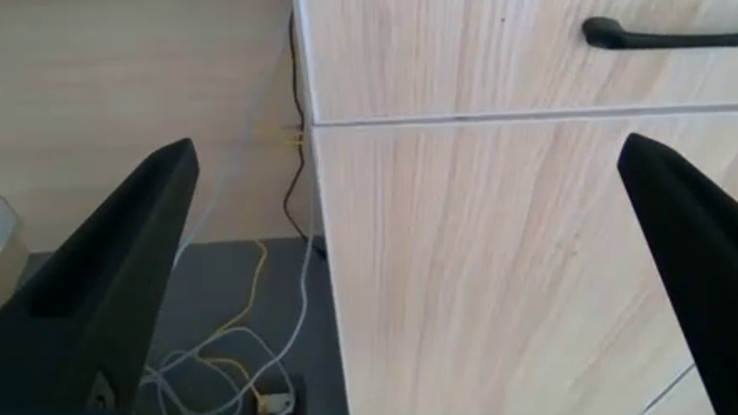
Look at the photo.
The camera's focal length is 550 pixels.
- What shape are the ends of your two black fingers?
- Tapered, with blunt tips
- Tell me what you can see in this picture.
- Between two black gripper fingers there is a pale wood-grain cabinet with a dark handle, and to its left several loose cables hang down and lie tangled on a dark grey surface.
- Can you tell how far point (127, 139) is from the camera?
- approx. 101.1 centimeters
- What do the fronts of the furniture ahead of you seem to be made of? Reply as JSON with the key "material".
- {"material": "wood or wood-effect laminate"}
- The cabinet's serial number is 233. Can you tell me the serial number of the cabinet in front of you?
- The cabinet's serial number is 233.
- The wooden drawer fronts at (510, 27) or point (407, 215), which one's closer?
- the wooden drawer fronts at (510, 27)
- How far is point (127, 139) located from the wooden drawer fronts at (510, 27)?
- approx. 87.4 centimeters
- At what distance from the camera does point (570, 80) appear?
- approx. 36.0 centimeters
